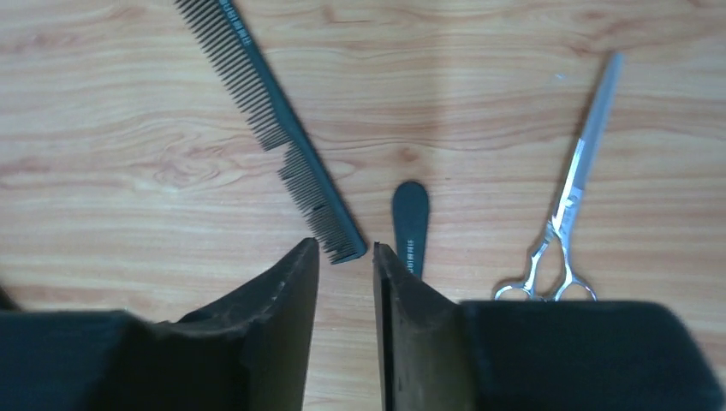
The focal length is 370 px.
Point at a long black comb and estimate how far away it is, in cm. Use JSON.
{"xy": [215, 21], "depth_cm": 19.6}
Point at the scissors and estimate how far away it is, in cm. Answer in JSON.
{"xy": [561, 222], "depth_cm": 20.0}
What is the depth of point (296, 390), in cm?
11.5
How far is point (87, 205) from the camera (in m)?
0.249
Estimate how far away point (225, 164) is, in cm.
22.2
